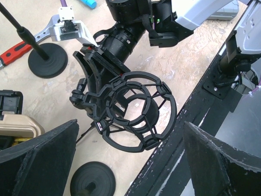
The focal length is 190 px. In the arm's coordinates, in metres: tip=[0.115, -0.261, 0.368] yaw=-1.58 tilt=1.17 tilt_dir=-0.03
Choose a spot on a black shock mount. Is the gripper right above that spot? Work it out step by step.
Black shock mount: pixel (132, 110)
Spot straight below the gripper: (131, 146)
Error right in the image: about 0.000 m
Error up in the image: about 0.098 m
Image right, in the arm's axes = (cos(yaw), sin(yaw)) = (cos(-1.58), sin(-1.58)) = (-0.009, -1.000)
Image up, in the arm's axes = (-sin(yaw), cos(yaw)) = (1.000, -0.009)
Move = error right * image right + error up * image up = 0.000 * (-0.009, -1.000) + 0.098 * (1.000, -0.009) = (0.098, -0.001) m
Target = tip + move = (0.115, -0.261) + (0.098, -0.001) = (0.213, -0.262) m
Length of the move = sqrt(0.098^2 + (-0.001)^2) = 0.098 m
Lined up (within 0.02 m)? 0.098 >= 0.02, so no
